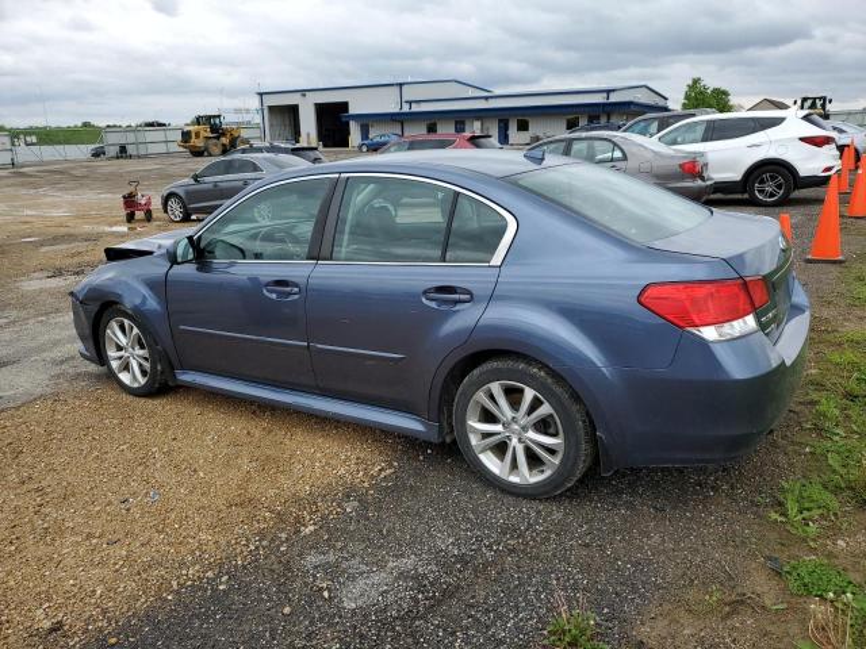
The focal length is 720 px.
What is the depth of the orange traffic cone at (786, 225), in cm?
651.6
